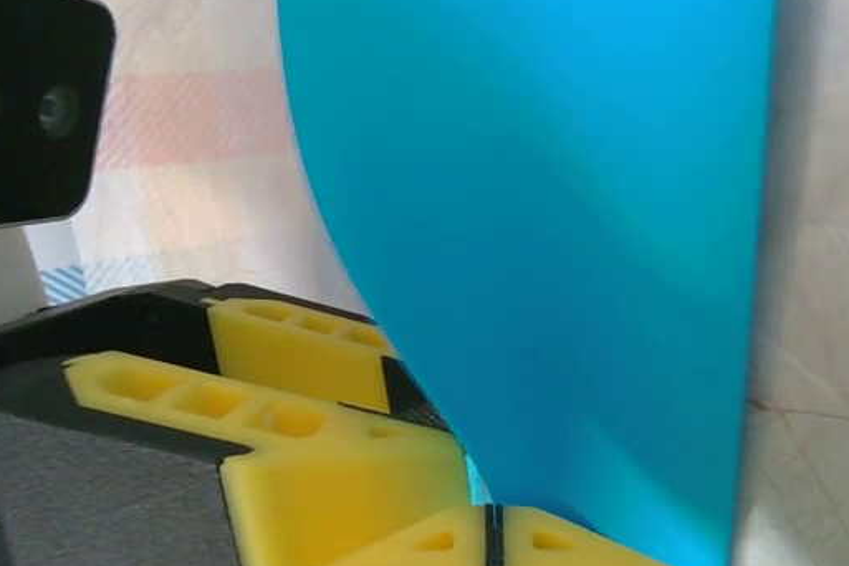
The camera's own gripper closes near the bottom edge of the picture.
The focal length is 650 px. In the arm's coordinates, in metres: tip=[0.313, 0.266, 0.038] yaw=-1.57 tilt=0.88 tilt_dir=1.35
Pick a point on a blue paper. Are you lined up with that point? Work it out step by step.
Blue paper: pixel (532, 144)
Going straight down, the gripper lands at: (561, 505)
Offset right in the image ≈ -0.010 m
Offset up in the image ≈ 0.054 m
Image right, in the arm's axes = (cos(yaw), sin(yaw)) = (cos(-1.57), sin(-1.57)) = (0.001, -1.000)
Image up, in the arm's axes = (-sin(yaw), cos(yaw)) = (1.000, 0.001)
Move = offset right · image right + offset up · image up = -0.010 · (0.001, -1.000) + 0.054 · (1.000, 0.001) = (0.054, 0.010) m
New position = tip + move = (0.313, 0.266) + (0.054, 0.010) = (0.367, 0.276) m
Distance to move = √(0.054² + 0.010²) = 0.055 m
Lined up (within 0.02 m)? 0.055 ≥ 0.02, so no
